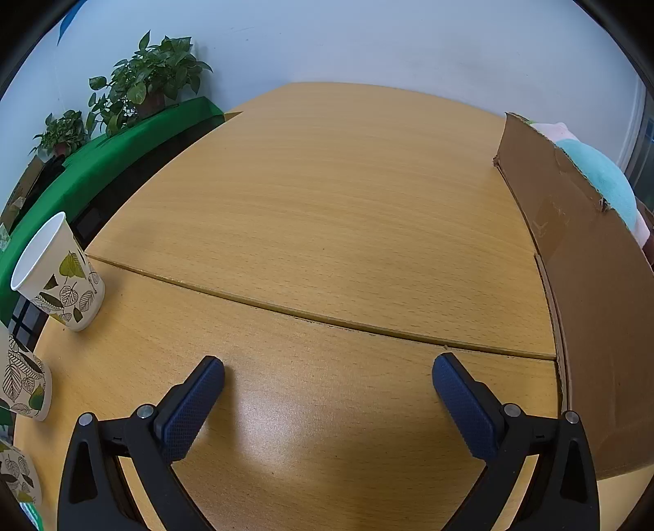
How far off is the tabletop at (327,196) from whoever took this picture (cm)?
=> The camera is 19.4 cm from the tabletop at (327,196).
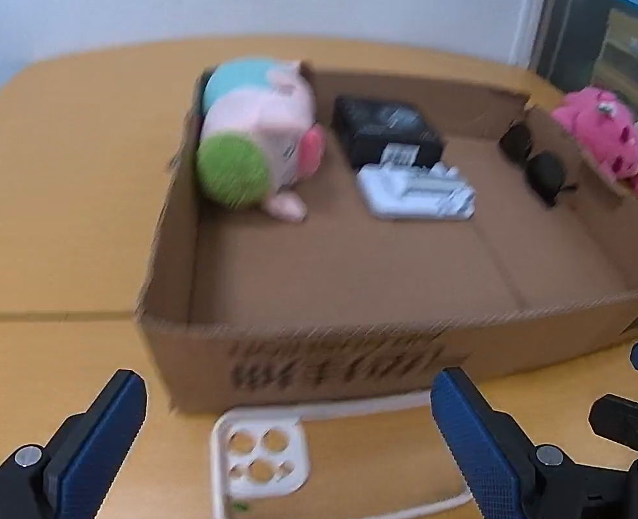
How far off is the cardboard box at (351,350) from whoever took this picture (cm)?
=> The camera is 17.4 cm from the cardboard box at (351,350).
